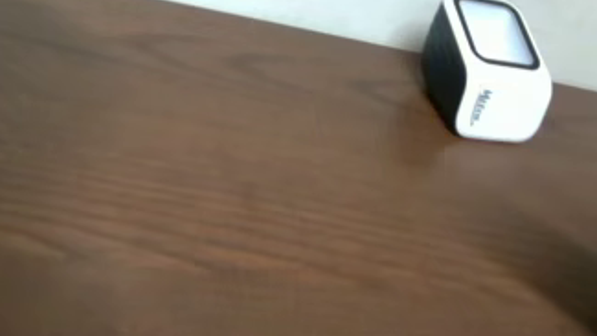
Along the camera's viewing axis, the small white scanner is 483 millimeters out.
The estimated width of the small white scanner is 117 millimeters.
